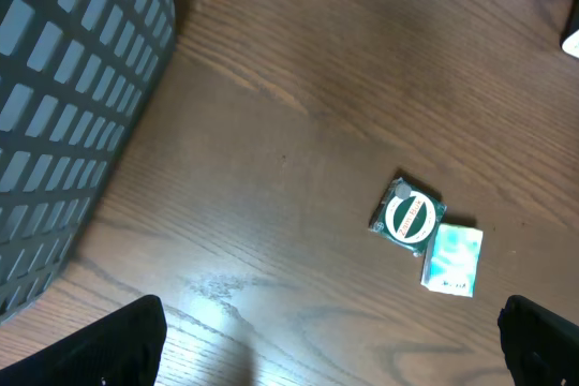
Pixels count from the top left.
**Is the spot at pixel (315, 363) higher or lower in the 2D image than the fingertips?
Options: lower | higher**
lower

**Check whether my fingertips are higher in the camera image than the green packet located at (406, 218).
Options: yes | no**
no

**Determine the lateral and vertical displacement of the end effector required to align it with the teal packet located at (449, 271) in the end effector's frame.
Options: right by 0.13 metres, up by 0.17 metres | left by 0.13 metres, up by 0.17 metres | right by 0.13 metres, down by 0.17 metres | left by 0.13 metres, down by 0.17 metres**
right by 0.13 metres, down by 0.17 metres

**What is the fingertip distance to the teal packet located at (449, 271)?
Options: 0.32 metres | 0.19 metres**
0.32 metres

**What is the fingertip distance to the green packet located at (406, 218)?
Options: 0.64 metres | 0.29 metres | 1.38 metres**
0.29 metres

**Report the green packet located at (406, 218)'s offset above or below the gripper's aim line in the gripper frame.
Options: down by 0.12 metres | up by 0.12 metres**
down by 0.12 metres

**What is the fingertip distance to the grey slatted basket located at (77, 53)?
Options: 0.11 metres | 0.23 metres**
0.23 metres

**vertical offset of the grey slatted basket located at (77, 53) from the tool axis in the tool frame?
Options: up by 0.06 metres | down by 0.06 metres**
up by 0.06 metres

